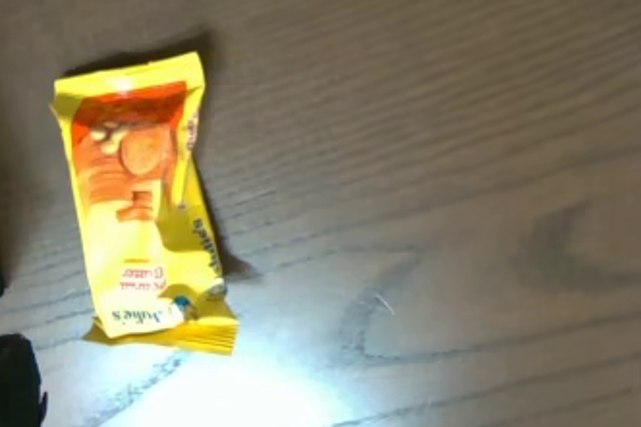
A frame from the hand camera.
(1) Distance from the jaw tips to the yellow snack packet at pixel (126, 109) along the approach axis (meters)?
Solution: 0.160 meters
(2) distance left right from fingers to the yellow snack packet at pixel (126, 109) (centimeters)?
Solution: Left: 8.2 centimeters
